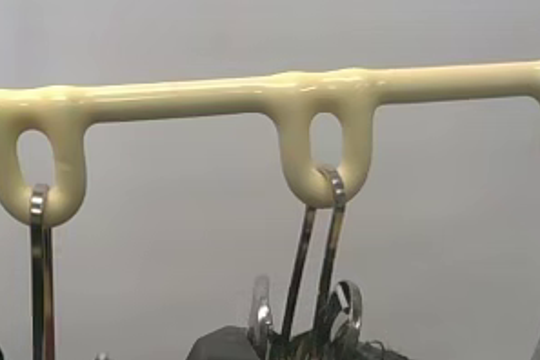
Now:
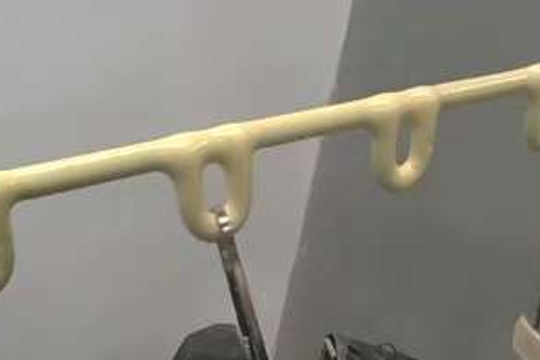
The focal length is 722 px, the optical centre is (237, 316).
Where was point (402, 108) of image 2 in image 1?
out of view
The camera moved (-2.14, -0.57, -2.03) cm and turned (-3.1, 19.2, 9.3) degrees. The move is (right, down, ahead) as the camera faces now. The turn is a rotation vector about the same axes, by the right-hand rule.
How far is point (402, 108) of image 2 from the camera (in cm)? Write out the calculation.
Same point in image 1: out of view, so can't triangulate
Depth ≈ 12.3 cm
